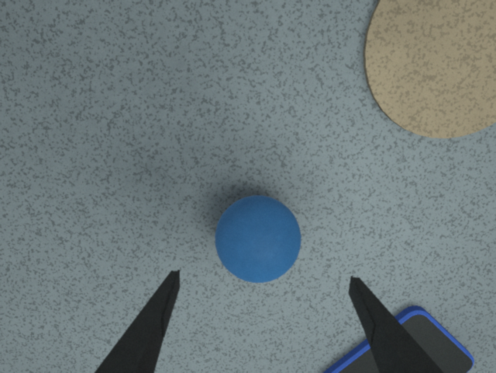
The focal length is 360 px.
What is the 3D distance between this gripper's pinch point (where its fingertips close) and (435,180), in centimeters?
12.7

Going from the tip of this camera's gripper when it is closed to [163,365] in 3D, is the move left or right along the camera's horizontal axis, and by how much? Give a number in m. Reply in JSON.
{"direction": "left", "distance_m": 0.068}

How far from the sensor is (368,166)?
214 millimetres

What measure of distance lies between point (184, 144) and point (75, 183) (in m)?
0.070

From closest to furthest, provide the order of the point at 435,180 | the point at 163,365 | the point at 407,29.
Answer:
the point at 407,29
the point at 435,180
the point at 163,365

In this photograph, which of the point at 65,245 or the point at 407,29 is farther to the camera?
the point at 65,245

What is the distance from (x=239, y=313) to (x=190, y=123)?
0.130 m

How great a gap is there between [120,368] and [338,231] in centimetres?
15.8

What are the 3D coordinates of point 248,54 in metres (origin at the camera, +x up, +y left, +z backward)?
(0.071, 0.000, -0.194)

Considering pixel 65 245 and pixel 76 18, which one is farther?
pixel 65 245

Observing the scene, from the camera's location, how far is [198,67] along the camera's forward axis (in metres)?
0.196

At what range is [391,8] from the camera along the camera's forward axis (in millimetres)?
184

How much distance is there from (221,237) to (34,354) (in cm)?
17.8

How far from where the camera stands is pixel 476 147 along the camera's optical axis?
0.692ft

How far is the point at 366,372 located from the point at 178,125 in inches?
8.22

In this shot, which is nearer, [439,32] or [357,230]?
[439,32]

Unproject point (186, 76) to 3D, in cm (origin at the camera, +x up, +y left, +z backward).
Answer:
(6.0, 3.4, -19.8)

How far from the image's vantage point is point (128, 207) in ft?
0.726

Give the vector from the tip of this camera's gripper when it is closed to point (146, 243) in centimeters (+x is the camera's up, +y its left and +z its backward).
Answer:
(0.6, 7.1, -6.8)

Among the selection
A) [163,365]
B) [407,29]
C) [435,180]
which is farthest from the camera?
[163,365]

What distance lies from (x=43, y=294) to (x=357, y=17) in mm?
255

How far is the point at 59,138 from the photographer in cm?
20.8

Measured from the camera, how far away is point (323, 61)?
19.6cm

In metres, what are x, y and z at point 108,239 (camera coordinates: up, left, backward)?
(-0.033, 0.088, -0.228)

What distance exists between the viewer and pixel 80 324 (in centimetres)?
24.8

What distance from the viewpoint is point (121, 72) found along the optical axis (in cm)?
19.7
